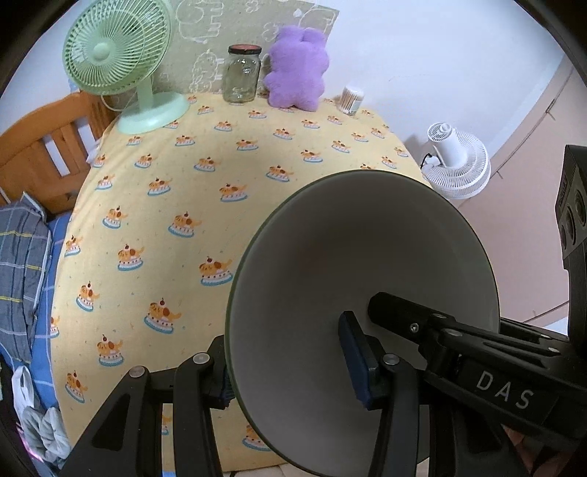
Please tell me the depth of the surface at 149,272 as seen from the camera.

0.223 m.

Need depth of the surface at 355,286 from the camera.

0.123 m.

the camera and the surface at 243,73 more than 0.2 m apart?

Yep.

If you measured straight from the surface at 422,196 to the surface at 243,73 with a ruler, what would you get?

0.466 m.

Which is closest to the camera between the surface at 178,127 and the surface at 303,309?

The surface at 303,309.

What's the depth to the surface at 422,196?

0.092 m.

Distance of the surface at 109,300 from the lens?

0.194 m.

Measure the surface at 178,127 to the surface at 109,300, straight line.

0.336 m.

